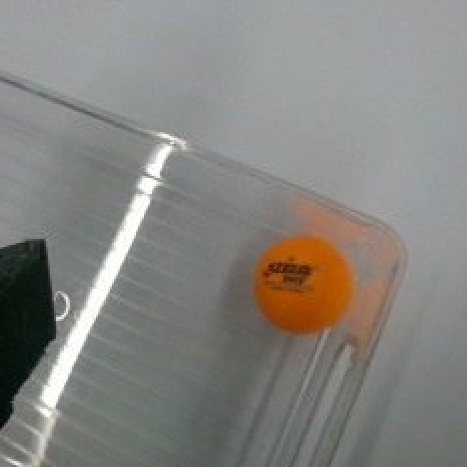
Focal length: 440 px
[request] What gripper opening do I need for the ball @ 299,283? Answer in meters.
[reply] Approximately 0.038 m.
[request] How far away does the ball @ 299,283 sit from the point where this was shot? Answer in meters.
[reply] Approximately 0.158 m.
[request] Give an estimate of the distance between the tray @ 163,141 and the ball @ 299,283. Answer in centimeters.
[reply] Approximately 11.1 cm.
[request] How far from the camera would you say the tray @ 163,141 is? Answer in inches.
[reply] Approximately 8.9 in.
